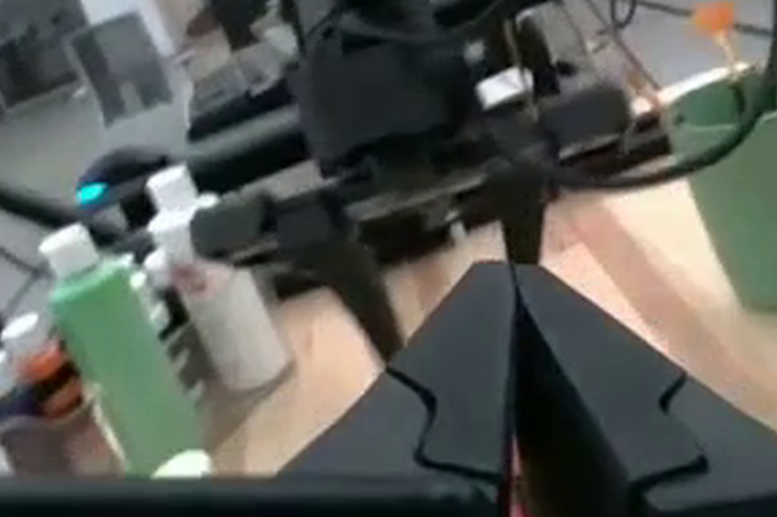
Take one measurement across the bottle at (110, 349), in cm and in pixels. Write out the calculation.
Physical size ≈ 4.8 cm
Opposite edges: (76, 366), (151, 329)
Apparent size = √((151 - 76)² + (366 - 329)²) = 84 px
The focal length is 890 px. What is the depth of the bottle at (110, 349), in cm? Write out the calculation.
Distance = focal length × physical size / apparent size = 890 × 4.8 / 84 = 50.9 cm
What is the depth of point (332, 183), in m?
0.359
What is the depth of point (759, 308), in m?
0.519
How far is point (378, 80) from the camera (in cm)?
32.1
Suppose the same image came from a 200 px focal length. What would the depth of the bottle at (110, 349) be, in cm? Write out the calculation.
Distance = focal length × physical size / apparent size = 200 × 4.8 / 84 = 11.4 cm
